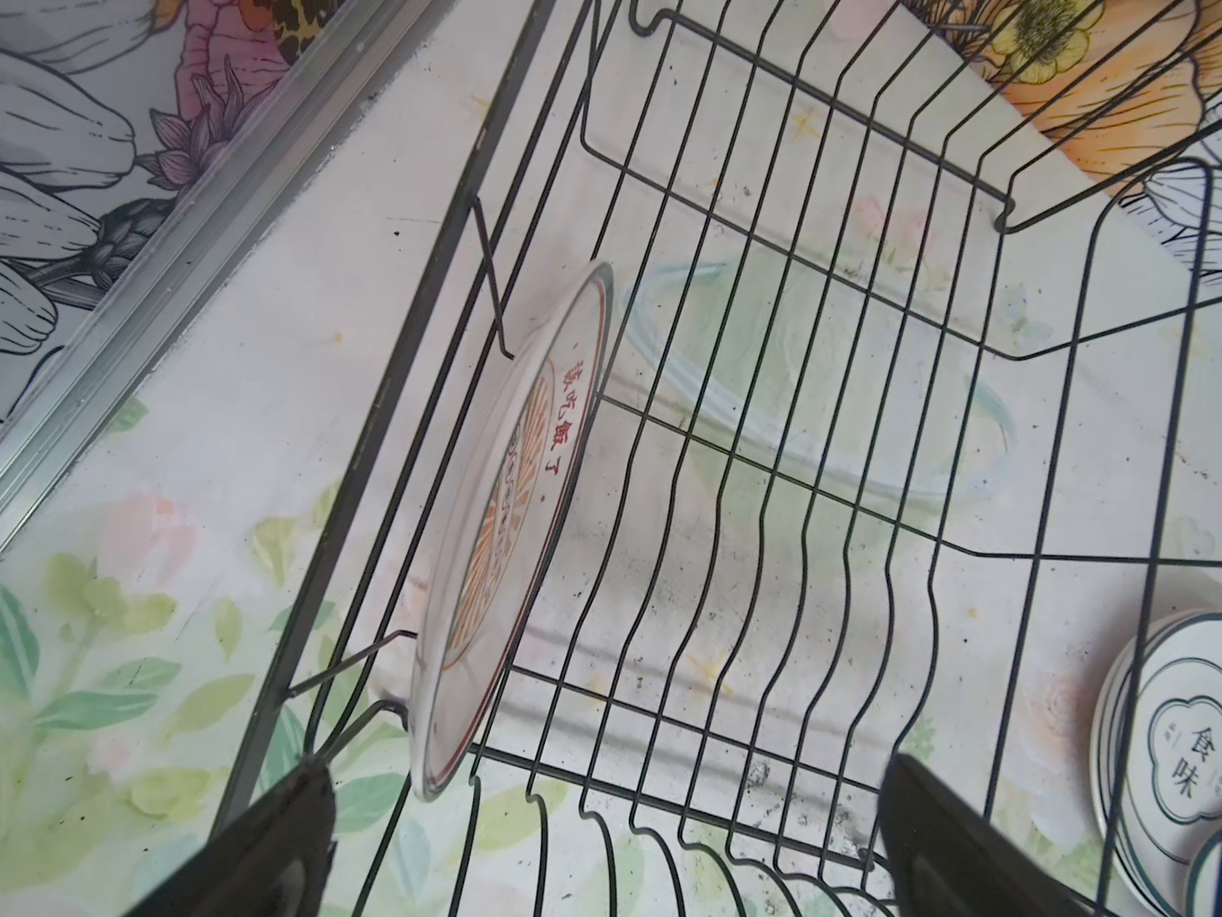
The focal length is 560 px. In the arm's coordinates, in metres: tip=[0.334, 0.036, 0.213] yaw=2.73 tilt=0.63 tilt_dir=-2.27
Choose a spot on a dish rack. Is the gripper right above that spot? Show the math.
Dish rack: at (704, 671)
Going straight down, the gripper lands at: (526, 637)
Error right in the picture ~ 0.096 m
Error up in the picture ~ -0.020 m
Picture right, in the arm's axes = (cos(yaw), sin(yaw)) = (cos(2.73), sin(2.73)) = (-0.916, 0.400)
Picture up, in the arm's axes = (-sin(yaw), cos(yaw)) = (-0.400, -0.916)
Move = error right * picture right + error up * picture up = 0.096 * (-0.916, 0.400) + (-0.020) * (-0.400, -0.916) = (-0.080, 0.057) m
Goal = tip + move = (0.334, 0.036) + (-0.080, 0.057) = (0.254, 0.093) m
Distance to move = sqrt((-0.080)**2 + 0.057**2) = 0.098 m
Lined up (within 0.02 m)? 0.098 >= 0.02, so no
